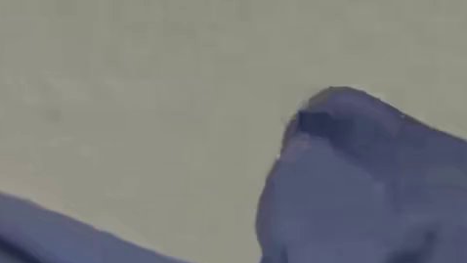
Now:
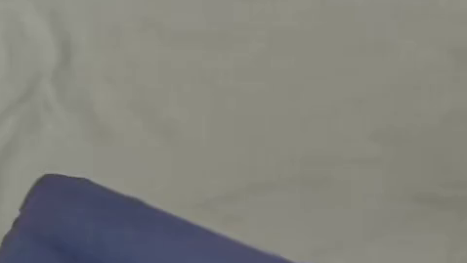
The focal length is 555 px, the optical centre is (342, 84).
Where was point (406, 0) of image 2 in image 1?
[289, 83]
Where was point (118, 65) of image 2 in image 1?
[8, 148]
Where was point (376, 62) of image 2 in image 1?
[238, 167]
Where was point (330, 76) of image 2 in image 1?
[190, 182]
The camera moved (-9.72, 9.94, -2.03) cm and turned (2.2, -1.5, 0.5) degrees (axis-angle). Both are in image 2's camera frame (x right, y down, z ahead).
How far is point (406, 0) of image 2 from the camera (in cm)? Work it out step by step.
Match in image 1: (289, 83)
Lens distortion: small
Corrected for the turn = (289, 83) rotated by (-2.2, 1.5, -0.5) degrees = (304, 105)
Shift in y = 105 − 0 = 105 px
Pixels from centre = 105 − 84 = 21 px
Depth = (focal length × move down − pixels from centre × move ahead) / shift = (555 × 9.94 − 21 × (-2.03)) / 105 = (5516.7 − (-42.63)) / 105 = 5559.33 / 105 = 52.9 cm
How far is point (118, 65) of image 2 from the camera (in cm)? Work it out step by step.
Match in image 1: (8, 148)
Lens distortion: too large to triangulate
Depth by eye ≈ 49.7 cm
